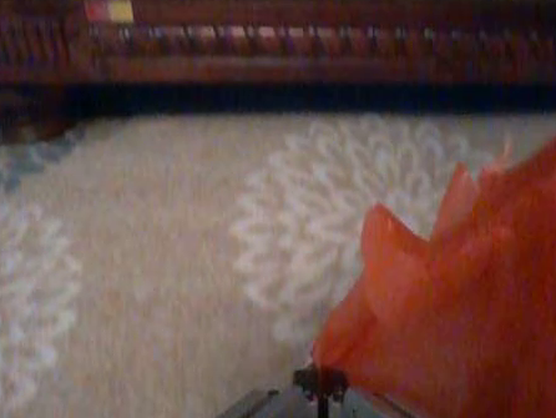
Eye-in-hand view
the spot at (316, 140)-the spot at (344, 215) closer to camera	the spot at (344, 215)
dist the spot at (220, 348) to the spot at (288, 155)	0.283 m
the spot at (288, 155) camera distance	0.617 m
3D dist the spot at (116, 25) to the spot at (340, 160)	0.332 m
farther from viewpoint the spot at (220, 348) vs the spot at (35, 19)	the spot at (35, 19)
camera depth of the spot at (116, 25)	0.541 m
